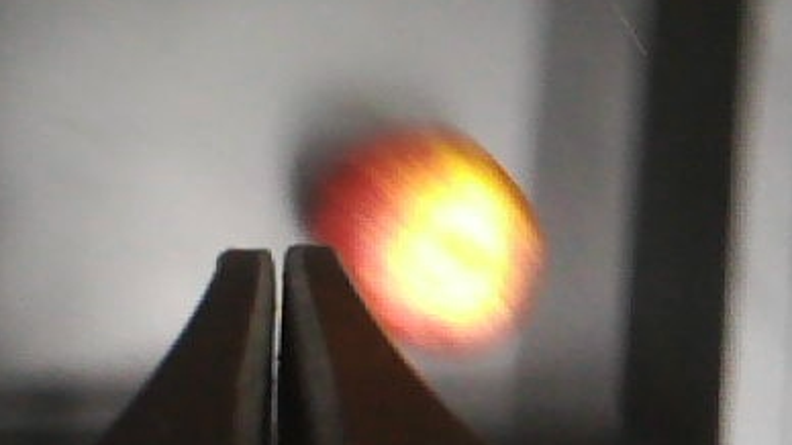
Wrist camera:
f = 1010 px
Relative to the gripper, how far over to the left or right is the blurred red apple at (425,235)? right 1.9 in
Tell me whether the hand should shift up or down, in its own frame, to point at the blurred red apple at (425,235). down
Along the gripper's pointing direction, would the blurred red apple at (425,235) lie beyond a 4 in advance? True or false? true
